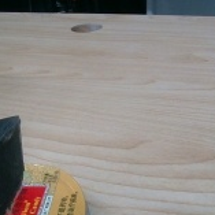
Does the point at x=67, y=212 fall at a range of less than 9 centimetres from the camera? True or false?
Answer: False.
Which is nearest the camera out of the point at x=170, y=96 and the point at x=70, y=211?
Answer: The point at x=70, y=211.
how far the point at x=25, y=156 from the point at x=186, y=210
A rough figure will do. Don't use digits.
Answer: Eleven centimetres.
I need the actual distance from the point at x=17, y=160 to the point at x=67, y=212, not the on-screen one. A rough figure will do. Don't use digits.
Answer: Five centimetres.
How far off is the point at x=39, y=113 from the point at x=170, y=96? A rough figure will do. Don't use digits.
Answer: Twelve centimetres.
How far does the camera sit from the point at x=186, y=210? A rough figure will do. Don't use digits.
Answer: Sixteen centimetres.
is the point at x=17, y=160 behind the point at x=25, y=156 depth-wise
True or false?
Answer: False.
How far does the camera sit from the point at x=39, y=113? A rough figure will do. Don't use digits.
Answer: Twenty-six centimetres.
